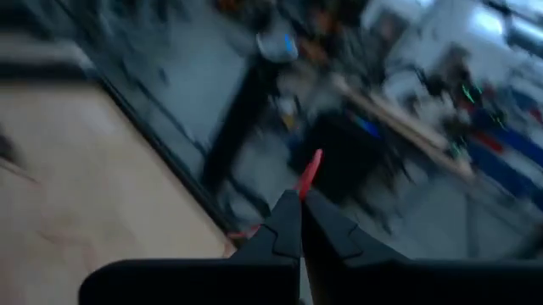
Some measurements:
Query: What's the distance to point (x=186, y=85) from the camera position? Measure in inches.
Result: 105.8
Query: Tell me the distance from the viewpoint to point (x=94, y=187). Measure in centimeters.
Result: 42.9
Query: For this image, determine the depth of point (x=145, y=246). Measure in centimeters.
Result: 39.4
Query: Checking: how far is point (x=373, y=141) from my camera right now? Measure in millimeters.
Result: 2050
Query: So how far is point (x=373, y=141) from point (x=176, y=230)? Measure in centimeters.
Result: 185.8
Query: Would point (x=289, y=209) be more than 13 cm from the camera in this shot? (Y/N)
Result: N
